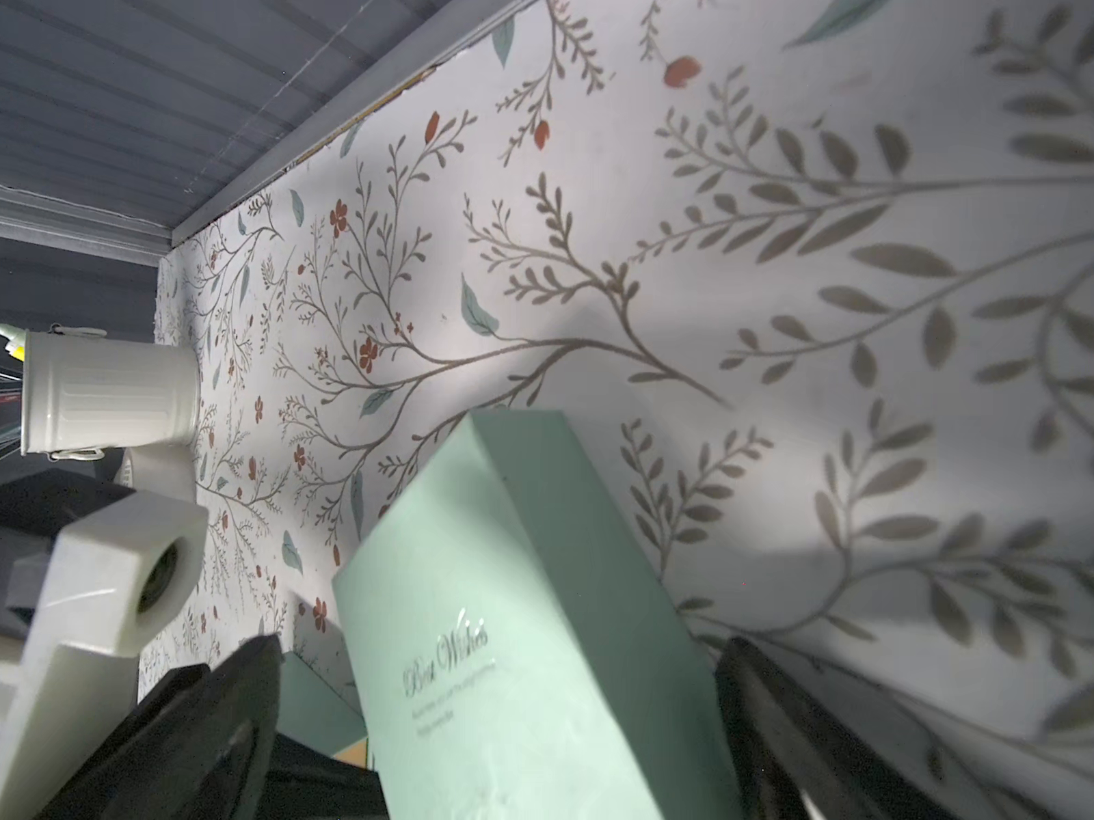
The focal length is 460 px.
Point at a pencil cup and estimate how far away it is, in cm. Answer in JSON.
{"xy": [107, 394], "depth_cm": 37.6}
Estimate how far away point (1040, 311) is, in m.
0.070
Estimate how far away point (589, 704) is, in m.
0.088
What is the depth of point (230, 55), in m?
0.260
